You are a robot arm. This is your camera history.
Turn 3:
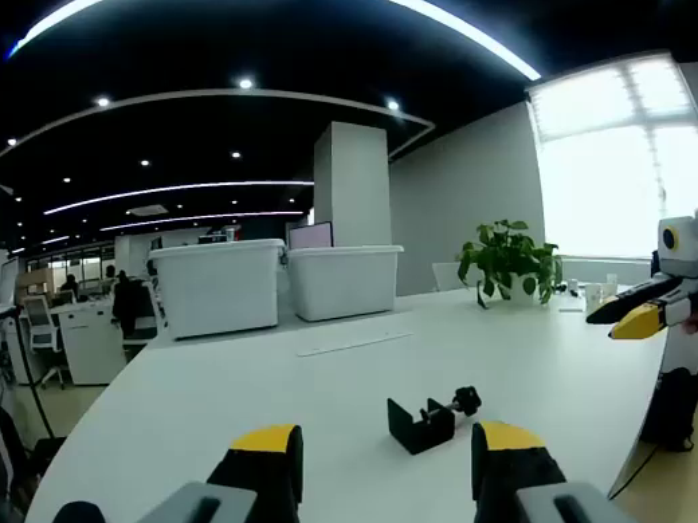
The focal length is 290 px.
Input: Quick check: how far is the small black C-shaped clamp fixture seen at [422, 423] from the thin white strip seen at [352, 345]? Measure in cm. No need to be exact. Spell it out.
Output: thirty-nine centimetres
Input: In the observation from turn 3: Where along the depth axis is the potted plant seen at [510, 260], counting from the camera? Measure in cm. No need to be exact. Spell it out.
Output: eighty-five centimetres
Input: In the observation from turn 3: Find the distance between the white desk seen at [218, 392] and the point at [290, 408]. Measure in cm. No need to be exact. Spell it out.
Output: fifteen centimetres
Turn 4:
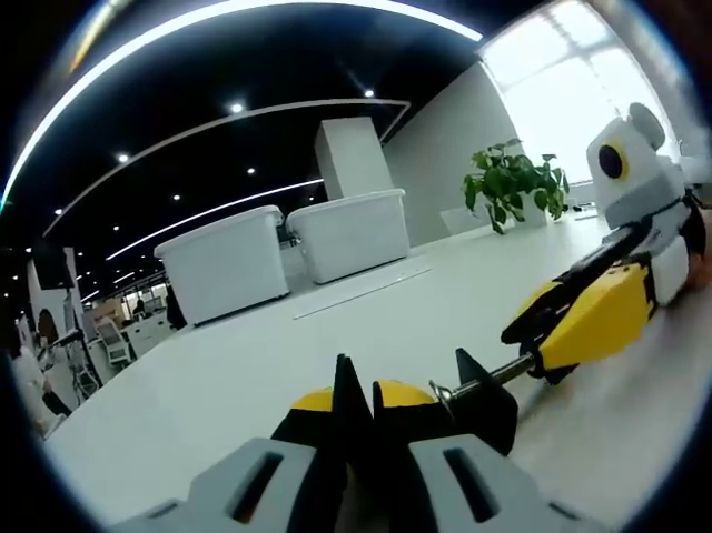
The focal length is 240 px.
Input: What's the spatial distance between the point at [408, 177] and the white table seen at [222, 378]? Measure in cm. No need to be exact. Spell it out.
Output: four hundred nineteen centimetres
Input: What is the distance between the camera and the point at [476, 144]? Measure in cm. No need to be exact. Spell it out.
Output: two hundred thirty-four centimetres
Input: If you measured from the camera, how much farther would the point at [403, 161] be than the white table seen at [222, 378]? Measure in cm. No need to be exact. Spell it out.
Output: three hundred sixty-eight centimetres
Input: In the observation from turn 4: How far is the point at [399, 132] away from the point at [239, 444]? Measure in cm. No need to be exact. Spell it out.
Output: four hundred forty-seven centimetres
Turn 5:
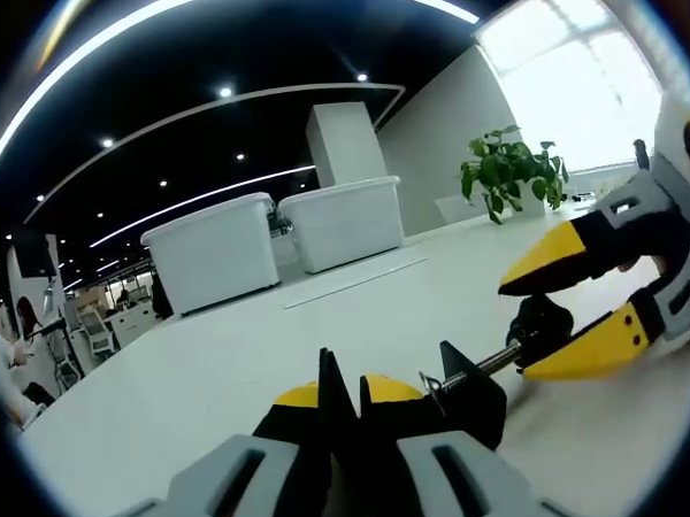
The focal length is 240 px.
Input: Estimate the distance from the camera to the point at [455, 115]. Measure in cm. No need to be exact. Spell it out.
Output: two hundred fifty-three centimetres
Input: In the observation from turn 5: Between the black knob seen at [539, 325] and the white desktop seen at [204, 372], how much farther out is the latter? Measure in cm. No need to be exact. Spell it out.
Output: thirteen centimetres
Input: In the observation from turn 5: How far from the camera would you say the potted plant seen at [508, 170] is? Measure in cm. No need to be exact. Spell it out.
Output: fifty-nine centimetres
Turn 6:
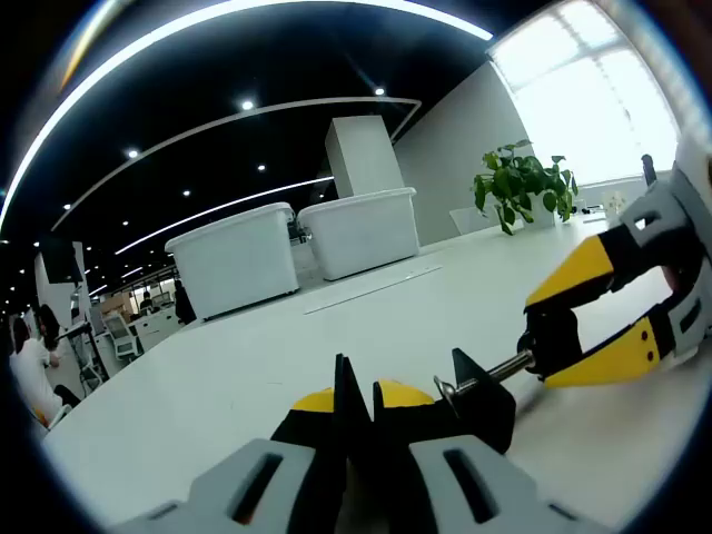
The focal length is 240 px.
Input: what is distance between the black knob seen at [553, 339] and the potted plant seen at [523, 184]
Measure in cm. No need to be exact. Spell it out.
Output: seventy-three centimetres
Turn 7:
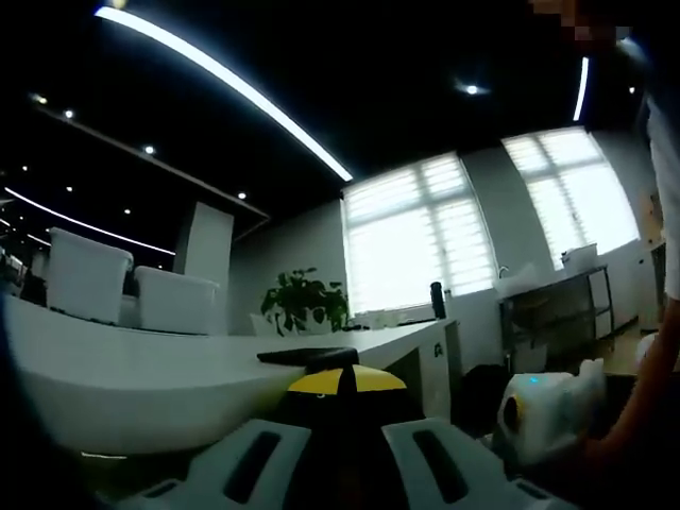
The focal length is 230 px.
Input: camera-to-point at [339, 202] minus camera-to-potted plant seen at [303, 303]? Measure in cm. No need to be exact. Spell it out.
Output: two hundred thirty-six centimetres
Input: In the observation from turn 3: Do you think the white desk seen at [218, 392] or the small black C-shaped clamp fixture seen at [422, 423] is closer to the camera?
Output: the small black C-shaped clamp fixture
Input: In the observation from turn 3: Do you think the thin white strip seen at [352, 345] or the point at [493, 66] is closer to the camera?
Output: the thin white strip seen at [352, 345]
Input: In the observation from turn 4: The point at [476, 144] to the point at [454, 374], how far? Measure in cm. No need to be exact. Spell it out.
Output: three hundred four centimetres
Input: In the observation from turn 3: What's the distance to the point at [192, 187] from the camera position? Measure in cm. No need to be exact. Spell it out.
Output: four hundred eighty-nine centimetres
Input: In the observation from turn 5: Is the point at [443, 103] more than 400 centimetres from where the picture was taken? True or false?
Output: false
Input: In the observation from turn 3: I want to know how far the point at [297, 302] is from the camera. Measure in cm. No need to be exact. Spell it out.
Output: ninety-five centimetres
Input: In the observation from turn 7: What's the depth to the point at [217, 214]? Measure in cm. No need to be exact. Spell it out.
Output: three hundred twenty-two centimetres
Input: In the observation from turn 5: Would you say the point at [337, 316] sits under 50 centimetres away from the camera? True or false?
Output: true
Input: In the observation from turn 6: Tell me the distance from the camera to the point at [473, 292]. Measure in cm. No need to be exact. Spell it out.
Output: twenty-nine centimetres
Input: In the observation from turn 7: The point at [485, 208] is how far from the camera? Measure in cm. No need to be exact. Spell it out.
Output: two hundred eighteen centimetres
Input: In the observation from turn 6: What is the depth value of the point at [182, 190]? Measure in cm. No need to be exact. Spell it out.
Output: three hundred twenty-two centimetres
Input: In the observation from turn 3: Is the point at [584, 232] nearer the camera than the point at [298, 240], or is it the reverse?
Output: the point at [584, 232]
